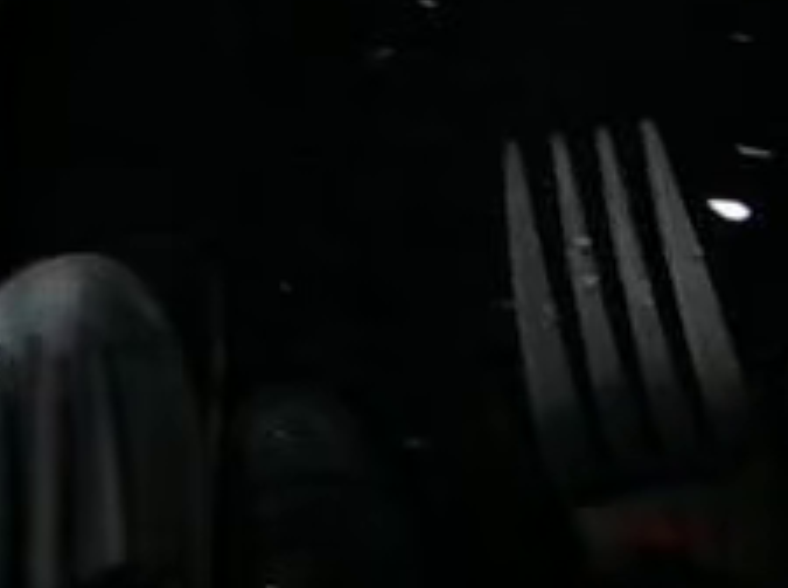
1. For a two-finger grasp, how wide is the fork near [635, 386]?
0.025 meters
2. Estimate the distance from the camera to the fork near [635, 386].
0.161 meters
